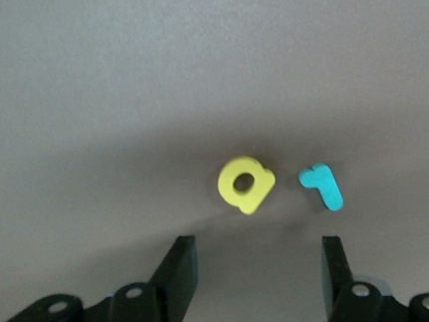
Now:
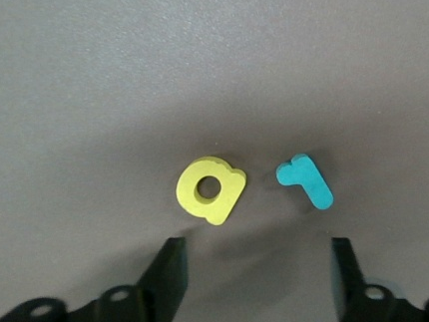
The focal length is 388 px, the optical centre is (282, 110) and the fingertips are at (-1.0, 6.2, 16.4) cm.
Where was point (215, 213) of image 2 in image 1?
[247, 204]
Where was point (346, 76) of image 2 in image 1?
[363, 103]
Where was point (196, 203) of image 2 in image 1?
[232, 194]
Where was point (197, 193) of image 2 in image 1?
[234, 186]
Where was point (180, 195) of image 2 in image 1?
[220, 186]
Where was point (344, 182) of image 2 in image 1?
[354, 190]
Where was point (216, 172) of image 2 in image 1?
[253, 170]
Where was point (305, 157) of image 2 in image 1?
[325, 166]
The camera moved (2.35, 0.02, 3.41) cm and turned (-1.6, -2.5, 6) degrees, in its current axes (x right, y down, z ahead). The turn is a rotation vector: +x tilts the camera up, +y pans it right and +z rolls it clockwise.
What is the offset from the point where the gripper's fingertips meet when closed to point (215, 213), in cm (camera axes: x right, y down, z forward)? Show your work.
Match in image 1: (247, 204)
Lens distortion: small
Corrected for the turn = (247, 204) rotated by (1.6, 2.5, -6) degrees = (274, 195)
Shift in x = 274 - 215 = 59 px
Pixels from centre = 274 - 282 = -8 px
Depth = (focal length * move right - pixels from centre * move ahead) / shift = (388 * 2.35 - (-8) * 3.41) / 59 = (911.8 - (-27.28)) / 59 = 939.08 / 59 = 15.9 cm
Right of the camera = (x - centre x) * depth / focal length = (215 - 282) * 15.9 / 388 = -2.7 cm
Down from the camera = (y - centre y) * depth / focal length = (213 - 110) * 15.9 / 388 = 4.2 cm
Offset = (right, down, depth) - fingertips = (-2.7, 4.2, 15.9) - (-1.0, 6.2, 16.4) = (-1.7, -2.0, -0.5) cm
Between the fingers? no
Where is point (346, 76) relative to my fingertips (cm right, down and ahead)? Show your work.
Match in image 1: (363, 103)
Lens distortion: small
Corrected for the turn = (363, 103) rotated by (1.6, 2.5, -6) degrees = (379, 83)
Shift in x = 379 - 346 = 33 px
Pixels from centre = 379 - 282 = 97 px
Depth = (focal length * move right - pixels from centre * move ahead) / shift = (388 * 2.35 - 97 * 3.41) / 33 = (911.8 - 330.77) / 33 = 581.03 / 33 = 17.6 cm
Right of the camera = (x - centre x) * depth / focal length = (346 - 282) * 17.6 / 388 = 2.9 cm
Down from the camera = (y - centre y) * depth / focal length = (76 - 110) * 17.6 / 388 = -1.5 cm
Offset = (right, down, depth) - fingertips = (2.9, -1.5, 17.6) - (-1.0, 6.2, 16.4) = (3.9, -7.7, 1.2) cm
Between the fingers? no
